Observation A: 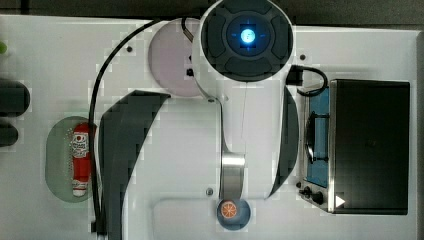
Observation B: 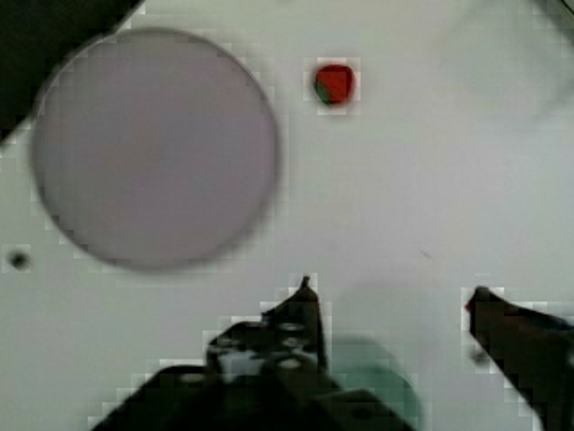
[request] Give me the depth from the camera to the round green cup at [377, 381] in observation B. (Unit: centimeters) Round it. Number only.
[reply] 55
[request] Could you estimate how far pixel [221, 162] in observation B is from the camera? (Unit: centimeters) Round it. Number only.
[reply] 54
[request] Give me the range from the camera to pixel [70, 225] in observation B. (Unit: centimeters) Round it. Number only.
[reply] 54
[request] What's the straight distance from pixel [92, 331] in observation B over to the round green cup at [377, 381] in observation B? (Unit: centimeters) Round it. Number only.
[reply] 28
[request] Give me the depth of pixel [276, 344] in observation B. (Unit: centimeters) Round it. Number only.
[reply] 12
